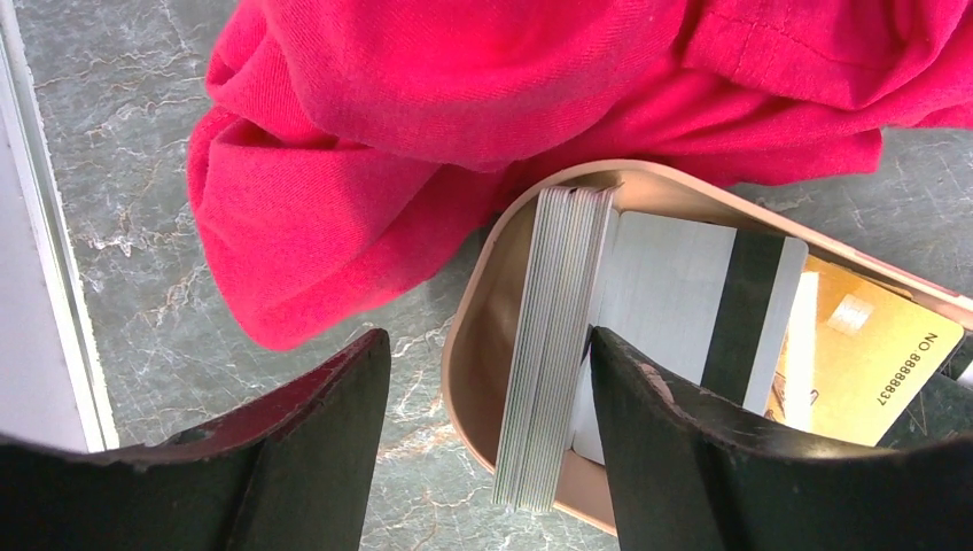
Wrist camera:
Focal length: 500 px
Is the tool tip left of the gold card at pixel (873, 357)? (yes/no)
yes
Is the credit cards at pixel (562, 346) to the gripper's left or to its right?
right
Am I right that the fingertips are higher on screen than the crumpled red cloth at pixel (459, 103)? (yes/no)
no
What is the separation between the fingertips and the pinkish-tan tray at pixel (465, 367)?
0.5 in
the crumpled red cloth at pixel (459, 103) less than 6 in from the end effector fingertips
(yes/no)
yes
